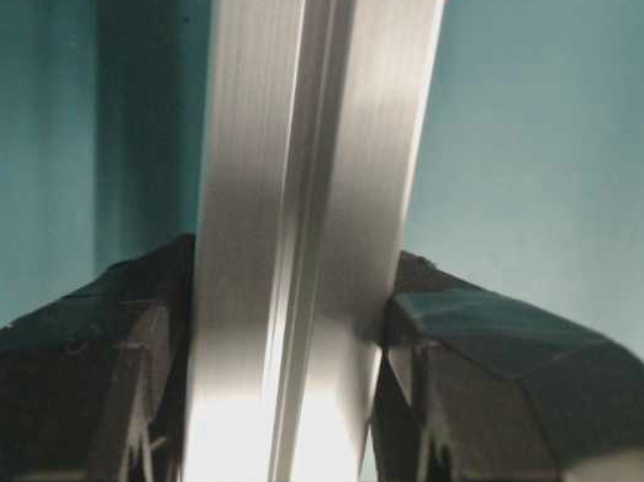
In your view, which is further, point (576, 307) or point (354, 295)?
point (576, 307)

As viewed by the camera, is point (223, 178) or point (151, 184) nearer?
point (223, 178)

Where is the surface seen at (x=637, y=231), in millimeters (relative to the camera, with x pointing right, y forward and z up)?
(81, 205, 3)

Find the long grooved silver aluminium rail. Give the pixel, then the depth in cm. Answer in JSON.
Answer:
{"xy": [306, 197], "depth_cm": 11.7}

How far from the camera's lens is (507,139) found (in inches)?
7.61

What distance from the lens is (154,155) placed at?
0.19 meters

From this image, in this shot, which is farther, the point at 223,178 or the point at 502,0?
the point at 502,0

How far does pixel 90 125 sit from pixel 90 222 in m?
0.03

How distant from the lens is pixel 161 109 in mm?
184

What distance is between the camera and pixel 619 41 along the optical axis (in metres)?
0.18

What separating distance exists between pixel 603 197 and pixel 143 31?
0.395 feet

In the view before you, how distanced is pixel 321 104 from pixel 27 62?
98mm

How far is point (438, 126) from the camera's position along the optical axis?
0.627ft

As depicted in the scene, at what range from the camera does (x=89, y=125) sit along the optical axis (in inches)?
7.29

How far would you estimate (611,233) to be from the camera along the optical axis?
0.20 m

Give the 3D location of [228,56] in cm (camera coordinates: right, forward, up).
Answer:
(-1.3, 10.6, 2.5)

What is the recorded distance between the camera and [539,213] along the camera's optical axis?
201 mm

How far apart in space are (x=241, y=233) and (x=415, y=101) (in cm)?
3.1
